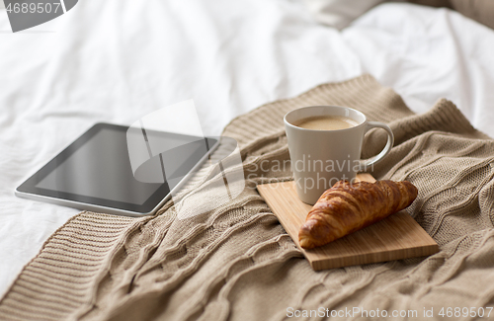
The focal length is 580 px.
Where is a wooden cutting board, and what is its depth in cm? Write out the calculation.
Position in the image: (356, 243)
Edges: (259, 192), (437, 251)
Apparent size = √((437 - 259)² + (251 - 192)²) = 188 px
Actual size ≈ 18.3 cm
Depth = focal length · actual size / apparent size = 580 · 18.3 / 188 = 56.5 cm
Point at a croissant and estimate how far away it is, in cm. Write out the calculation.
Position in the image: (353, 209)
Edges: (298, 232), (413, 185)
Apparent size = √((413 - 298)² + (232 - 185)²) = 124 px
Actual size ≈ 12.1 cm
Depth = focal length · actual size / apparent size = 580 · 12.1 / 124 = 56.6 cm
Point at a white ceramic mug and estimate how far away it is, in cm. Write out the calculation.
Position in the image: (328, 149)
Edges: (292, 170), (382, 122)
Apparent size = √((382 - 292)² + (170 - 122)²) = 102 px
Actual size ≈ 10.8 cm
Depth = focal length · actual size / apparent size = 580 · 10.8 / 102 = 61.4 cm
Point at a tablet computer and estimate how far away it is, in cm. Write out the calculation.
Position in the image: (115, 171)
Edges: (16, 189), (215, 147)
Apparent size = √((215 - 16)² + (189 - 147)²) = 203 px
Actual size ≈ 25.0 cm
Depth = focal length · actual size / apparent size = 580 · 25.0 / 203 = 71.4 cm
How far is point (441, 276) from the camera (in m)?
0.537
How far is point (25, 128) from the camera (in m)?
0.827
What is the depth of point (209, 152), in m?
0.779
